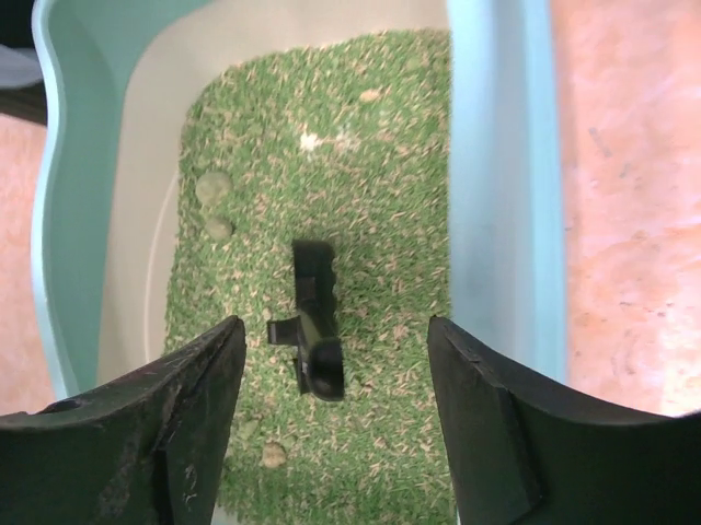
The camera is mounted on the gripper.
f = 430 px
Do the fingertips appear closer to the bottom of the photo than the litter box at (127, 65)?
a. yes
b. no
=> a
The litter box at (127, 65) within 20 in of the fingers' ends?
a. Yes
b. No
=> a
